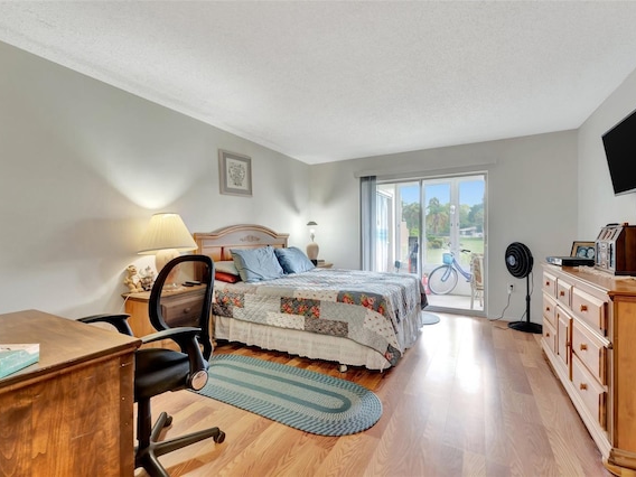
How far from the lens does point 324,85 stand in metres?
2.59

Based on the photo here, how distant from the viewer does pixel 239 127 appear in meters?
3.66

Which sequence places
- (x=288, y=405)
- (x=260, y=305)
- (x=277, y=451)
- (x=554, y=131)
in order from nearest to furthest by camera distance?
(x=277, y=451) < (x=288, y=405) < (x=260, y=305) < (x=554, y=131)

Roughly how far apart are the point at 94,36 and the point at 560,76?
11.3 ft

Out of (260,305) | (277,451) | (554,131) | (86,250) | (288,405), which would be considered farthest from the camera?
(554,131)

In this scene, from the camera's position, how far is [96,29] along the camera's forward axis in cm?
194

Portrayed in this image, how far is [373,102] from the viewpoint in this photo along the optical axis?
2913 mm

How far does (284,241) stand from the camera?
4676 millimetres

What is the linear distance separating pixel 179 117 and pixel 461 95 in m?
2.80

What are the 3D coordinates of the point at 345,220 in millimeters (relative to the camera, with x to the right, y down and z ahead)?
(472, -312, 5130)

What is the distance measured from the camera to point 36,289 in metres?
2.18

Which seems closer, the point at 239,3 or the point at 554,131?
the point at 239,3

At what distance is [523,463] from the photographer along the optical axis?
150cm

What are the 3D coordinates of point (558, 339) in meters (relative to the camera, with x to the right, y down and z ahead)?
(1.85, 0.78, 2.28)

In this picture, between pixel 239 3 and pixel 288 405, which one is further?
pixel 288 405

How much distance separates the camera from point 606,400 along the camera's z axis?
1.51 m

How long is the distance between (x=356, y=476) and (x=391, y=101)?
289 cm

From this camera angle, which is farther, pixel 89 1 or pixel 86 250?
pixel 86 250

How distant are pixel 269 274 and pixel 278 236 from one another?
3.79ft

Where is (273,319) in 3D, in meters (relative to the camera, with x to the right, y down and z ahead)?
(-0.42, 0.77, 2.88)

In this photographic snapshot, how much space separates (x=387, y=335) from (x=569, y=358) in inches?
48.0

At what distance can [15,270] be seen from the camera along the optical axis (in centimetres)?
209

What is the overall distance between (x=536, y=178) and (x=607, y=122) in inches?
42.4
